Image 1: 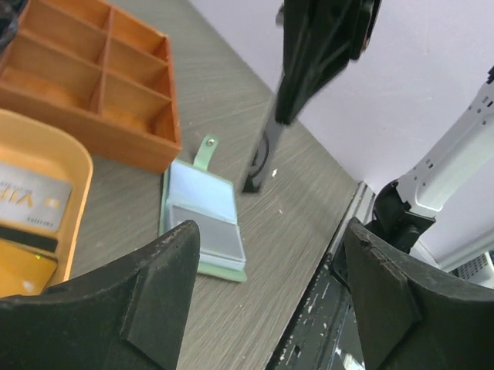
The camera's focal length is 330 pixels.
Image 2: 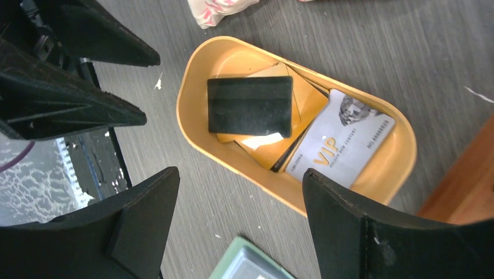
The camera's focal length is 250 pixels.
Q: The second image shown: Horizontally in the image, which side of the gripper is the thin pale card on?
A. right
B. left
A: A
